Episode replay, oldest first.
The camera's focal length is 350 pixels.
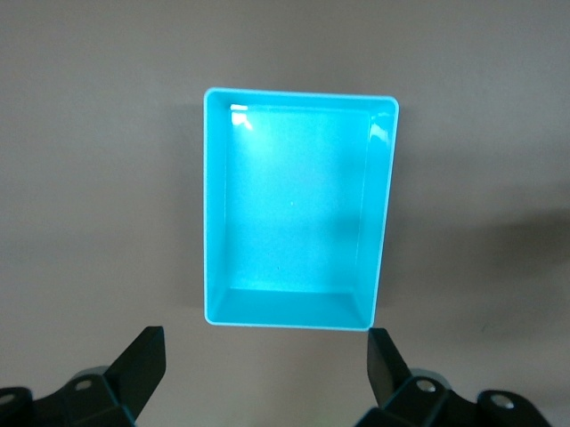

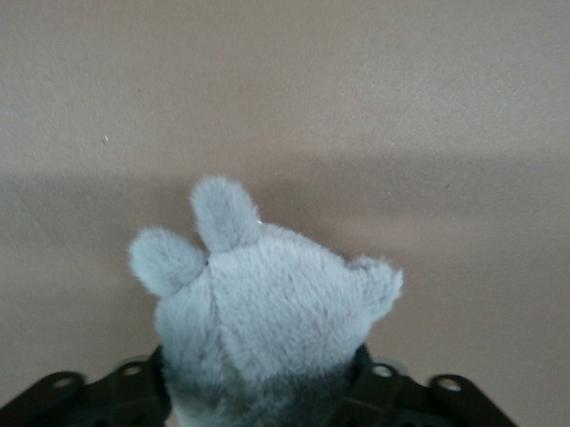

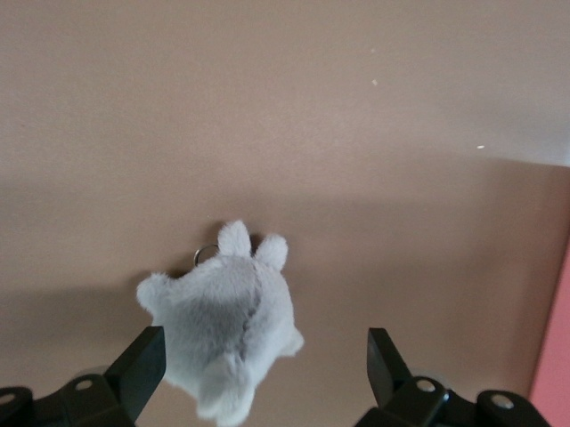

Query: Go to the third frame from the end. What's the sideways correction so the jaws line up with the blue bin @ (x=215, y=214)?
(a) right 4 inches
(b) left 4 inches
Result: (b) left 4 inches
